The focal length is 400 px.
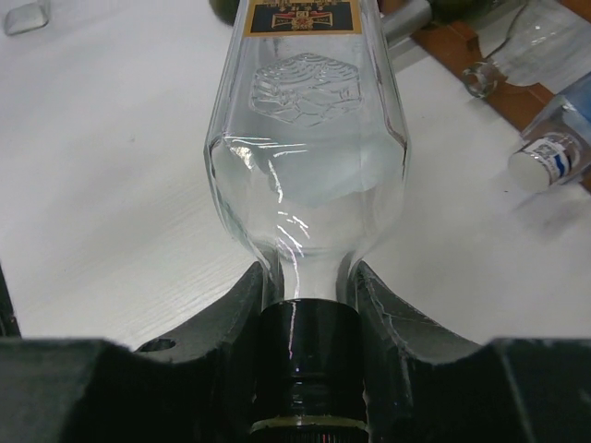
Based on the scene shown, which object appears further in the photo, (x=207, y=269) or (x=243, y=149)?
(x=207, y=269)

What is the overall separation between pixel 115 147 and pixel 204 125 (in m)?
0.09

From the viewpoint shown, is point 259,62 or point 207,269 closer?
point 259,62

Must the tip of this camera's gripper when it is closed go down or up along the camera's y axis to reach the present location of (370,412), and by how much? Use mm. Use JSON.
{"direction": "down", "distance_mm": 32}

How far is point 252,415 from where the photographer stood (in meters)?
0.10

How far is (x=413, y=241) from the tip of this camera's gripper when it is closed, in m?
0.19

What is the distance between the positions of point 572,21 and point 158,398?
0.42 metres

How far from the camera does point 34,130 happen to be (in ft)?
1.33

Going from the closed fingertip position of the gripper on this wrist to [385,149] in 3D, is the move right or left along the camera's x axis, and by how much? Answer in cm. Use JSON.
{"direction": "right", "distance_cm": 2.5}

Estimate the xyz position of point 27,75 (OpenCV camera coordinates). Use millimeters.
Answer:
(-286, -157, 439)

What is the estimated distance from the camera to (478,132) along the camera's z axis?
1.157 feet

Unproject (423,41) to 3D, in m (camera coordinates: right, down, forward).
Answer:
(0.128, -0.180, 0.393)

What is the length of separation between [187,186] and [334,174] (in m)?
0.26

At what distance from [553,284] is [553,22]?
0.736ft

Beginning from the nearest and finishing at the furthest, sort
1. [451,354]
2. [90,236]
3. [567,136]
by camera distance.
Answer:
[451,354] < [567,136] < [90,236]

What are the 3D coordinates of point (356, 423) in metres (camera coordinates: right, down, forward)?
(0.015, 0.049, 0.096)

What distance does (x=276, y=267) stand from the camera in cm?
12.6

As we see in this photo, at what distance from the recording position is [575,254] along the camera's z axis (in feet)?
0.97

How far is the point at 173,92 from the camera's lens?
1.340 ft

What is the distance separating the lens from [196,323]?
0.292ft

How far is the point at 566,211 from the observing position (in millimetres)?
312

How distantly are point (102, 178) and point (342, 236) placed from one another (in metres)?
0.31

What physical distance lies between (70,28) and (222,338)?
51.6 centimetres

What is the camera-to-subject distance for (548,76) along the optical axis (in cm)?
32.6

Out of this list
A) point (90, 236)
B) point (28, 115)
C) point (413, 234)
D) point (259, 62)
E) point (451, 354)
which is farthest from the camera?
point (28, 115)

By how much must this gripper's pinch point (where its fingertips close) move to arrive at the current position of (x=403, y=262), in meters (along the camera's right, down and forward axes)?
(0.078, 0.015, 0.160)

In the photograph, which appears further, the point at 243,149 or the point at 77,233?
the point at 77,233
